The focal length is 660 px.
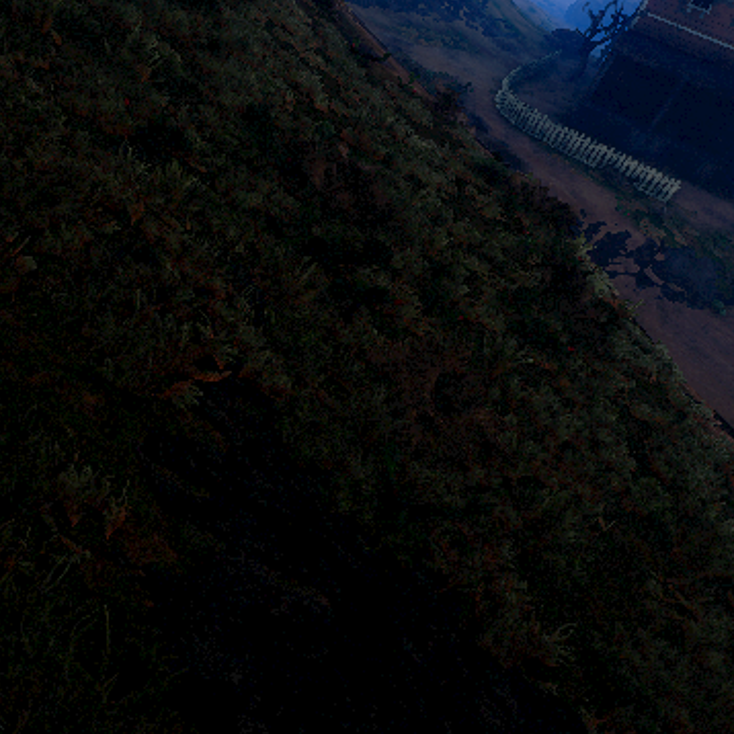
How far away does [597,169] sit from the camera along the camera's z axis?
27597mm

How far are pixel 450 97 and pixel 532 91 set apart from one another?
2562 cm

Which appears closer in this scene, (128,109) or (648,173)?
(128,109)

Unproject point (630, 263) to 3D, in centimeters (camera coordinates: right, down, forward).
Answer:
(899, -371, 2421)

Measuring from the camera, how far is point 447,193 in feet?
31.5

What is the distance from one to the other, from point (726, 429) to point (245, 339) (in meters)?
8.85

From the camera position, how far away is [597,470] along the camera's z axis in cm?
671

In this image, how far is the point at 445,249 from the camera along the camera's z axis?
797 cm

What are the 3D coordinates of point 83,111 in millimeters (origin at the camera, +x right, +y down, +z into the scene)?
(-2251, -2026, 4786)

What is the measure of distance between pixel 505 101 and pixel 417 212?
24.0 metres

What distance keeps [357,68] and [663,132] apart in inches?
958

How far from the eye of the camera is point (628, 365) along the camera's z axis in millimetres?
8645

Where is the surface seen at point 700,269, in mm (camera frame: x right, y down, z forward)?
(11856, -3659, 25606)

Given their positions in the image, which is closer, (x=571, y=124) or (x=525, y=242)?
(x=525, y=242)

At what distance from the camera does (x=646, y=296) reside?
23790 millimetres

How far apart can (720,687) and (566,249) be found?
6.26 metres

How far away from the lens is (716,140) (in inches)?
1222

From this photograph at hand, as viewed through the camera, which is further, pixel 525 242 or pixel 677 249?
pixel 677 249

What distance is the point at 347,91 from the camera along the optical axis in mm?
10201

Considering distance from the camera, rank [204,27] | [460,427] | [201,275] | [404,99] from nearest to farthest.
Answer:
[201,275] < [460,427] < [204,27] < [404,99]

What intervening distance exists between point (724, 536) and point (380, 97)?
27.5 ft

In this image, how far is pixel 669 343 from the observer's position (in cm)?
2252

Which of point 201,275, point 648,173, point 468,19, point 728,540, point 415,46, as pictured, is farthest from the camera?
point 468,19
